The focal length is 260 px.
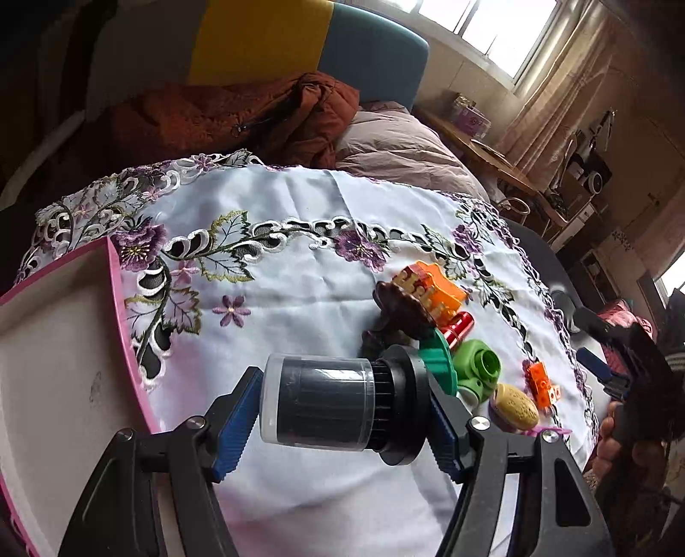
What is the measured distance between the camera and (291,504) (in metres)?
0.13

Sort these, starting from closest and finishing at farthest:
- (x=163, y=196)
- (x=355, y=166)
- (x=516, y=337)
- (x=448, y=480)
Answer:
(x=448, y=480) < (x=163, y=196) < (x=516, y=337) < (x=355, y=166)

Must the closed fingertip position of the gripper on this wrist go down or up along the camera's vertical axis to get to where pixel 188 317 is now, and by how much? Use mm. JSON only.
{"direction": "up", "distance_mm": 21}

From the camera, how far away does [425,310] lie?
0.611 ft

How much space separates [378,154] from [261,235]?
37.9 cm

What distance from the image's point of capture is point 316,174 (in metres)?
0.33

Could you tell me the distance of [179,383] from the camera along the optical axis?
5.96 inches

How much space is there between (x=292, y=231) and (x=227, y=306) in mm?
105

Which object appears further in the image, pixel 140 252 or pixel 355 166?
pixel 355 166

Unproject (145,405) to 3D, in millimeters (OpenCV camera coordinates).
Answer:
(-107, 59, 110)

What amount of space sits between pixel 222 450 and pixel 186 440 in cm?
1.1

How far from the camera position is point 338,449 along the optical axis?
0.10m

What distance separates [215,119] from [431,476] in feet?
2.11

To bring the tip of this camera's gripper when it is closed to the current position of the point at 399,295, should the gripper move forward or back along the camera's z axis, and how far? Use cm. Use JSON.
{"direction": "forward", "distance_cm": 5.8}

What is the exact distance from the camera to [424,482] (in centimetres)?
15.9

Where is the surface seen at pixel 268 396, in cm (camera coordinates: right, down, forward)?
(-2.5, 3.6, 9.1)

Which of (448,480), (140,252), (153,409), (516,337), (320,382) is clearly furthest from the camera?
(516,337)

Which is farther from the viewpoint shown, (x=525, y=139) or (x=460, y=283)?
(x=525, y=139)

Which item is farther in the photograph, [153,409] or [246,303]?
[246,303]

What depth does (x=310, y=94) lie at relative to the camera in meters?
0.43

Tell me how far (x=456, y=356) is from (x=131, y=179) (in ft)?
1.28

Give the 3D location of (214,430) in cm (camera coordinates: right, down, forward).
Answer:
(-3.7, 4.0, 6.7)

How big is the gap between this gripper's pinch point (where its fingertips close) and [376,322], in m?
0.10

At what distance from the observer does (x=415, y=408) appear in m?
0.09

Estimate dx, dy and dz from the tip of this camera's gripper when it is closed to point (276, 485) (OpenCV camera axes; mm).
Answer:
(-37, 82, 3)

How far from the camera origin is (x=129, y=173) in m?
0.21

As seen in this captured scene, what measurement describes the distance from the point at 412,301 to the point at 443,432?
121mm
